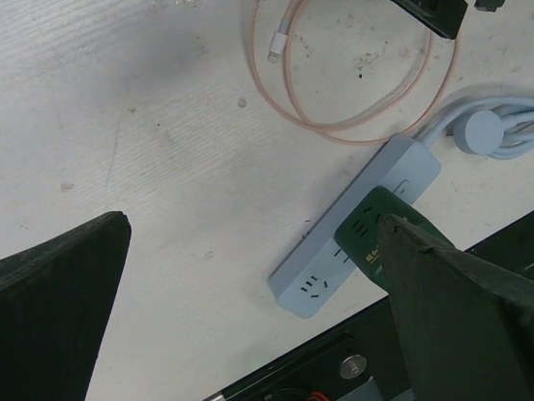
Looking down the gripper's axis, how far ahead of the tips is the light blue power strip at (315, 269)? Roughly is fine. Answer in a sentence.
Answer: The forward offset of the light blue power strip at (315, 269) from the gripper's fingertips along the gripper's pointing direction is 7 cm.
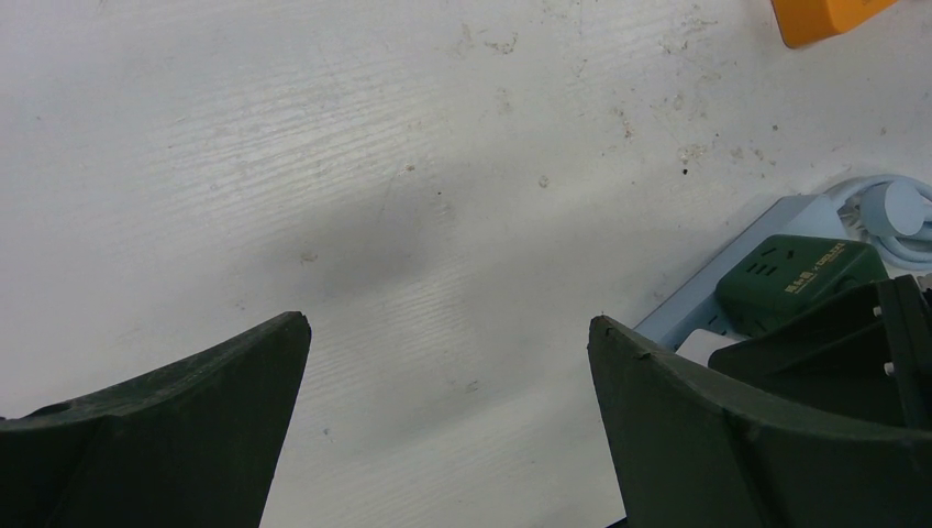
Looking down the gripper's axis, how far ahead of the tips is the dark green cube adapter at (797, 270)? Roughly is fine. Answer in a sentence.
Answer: The forward offset of the dark green cube adapter at (797, 270) from the gripper's fingertips along the gripper's pointing direction is 7 cm.
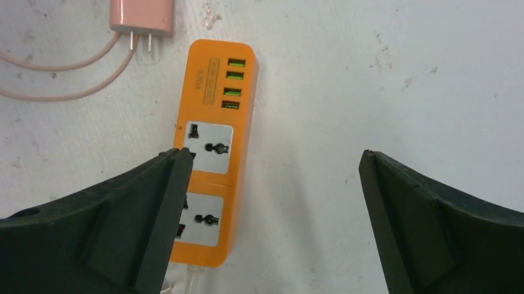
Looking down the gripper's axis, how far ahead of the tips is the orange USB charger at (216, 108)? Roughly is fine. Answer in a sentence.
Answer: The forward offset of the orange USB charger at (216, 108) from the gripper's fingertips along the gripper's pointing direction is 6 cm.
